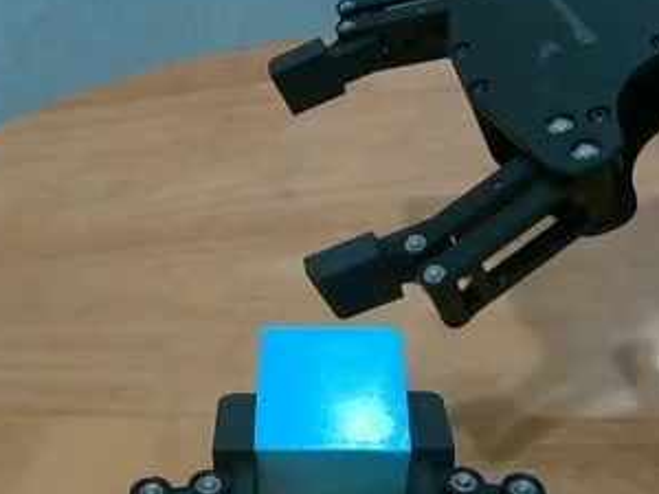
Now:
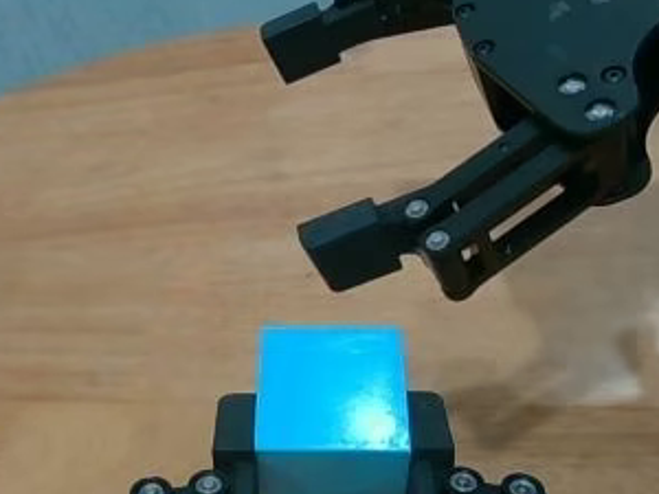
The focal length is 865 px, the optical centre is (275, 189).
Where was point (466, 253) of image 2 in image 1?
[462, 284]
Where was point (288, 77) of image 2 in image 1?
[296, 110]
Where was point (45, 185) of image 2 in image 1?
[65, 204]
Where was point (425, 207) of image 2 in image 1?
[422, 241]
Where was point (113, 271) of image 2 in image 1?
[132, 288]
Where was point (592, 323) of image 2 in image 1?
[591, 337]
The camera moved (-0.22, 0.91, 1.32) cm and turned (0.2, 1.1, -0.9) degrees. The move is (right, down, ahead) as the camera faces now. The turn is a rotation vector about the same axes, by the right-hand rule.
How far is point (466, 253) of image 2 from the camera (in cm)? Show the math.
Same point in image 1: (462, 284)
Lens distortion: small
Corrected for the turn = (462, 284) rotated by (-0.2, -1.1, 0.9) degrees = (443, 289)
Shift in y = 289 - 253 = 36 px
Pixels from centre = 289 - 189 = 100 px
Depth = (focal length * move down - pixels from centre * move ahead) / shift = (865 * 0.91 - 100 * 1.32) / 36 = (787.15 - 132) / 36 = 655.15 / 36 = 18.2 cm
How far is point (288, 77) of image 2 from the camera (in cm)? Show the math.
Same point in image 1: (296, 110)
Lens distortion: small
Corrected for the turn = (296, 110) rotated by (-0.2, -1.1, 0.9) degrees = (281, 113)
Shift in y = 113 - 77 = 36 px
Pixels from centre = 113 - 189 = -76 px
Depth = (focal length * move down - pixels from centre * move ahead) / shift = (865 * 0.91 - (-76) * 1.32) / 36 = (787.15 - (-100.32)) / 36 = 887.47 / 36 = 24.7 cm
